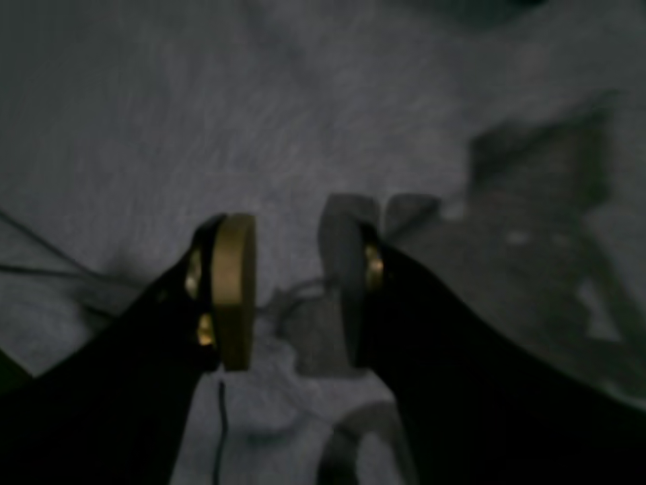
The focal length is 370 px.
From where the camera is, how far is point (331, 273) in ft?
0.583

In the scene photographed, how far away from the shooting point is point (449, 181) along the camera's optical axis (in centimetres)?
16.3

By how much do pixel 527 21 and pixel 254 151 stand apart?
0.134 meters

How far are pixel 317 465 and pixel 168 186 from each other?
169 millimetres

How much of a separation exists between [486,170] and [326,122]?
7.7cm

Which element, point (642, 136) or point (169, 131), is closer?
point (642, 136)

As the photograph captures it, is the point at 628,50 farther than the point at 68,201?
No

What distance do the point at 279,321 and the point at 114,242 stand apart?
0.408 feet

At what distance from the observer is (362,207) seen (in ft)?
0.577

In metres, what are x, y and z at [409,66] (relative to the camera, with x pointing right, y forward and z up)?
(0.039, 0.174, 0.081)

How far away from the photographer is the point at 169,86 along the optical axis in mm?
219

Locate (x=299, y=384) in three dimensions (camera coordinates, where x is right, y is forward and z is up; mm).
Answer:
(-11, 176, -68)

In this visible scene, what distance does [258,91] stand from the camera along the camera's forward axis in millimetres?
200

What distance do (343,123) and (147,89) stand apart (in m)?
0.133

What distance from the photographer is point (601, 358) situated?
0.458 ft

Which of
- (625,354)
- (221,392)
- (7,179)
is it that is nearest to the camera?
(625,354)

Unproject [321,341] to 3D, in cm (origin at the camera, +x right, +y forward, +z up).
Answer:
(-0.1, 17.5, -4.7)

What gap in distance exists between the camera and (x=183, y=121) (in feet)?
0.702

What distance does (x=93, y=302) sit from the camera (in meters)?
0.225

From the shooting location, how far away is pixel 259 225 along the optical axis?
193 millimetres

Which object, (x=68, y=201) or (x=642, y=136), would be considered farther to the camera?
(x=68, y=201)

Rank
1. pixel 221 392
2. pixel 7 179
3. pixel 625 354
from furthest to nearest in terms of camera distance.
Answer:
pixel 7 179 → pixel 221 392 → pixel 625 354
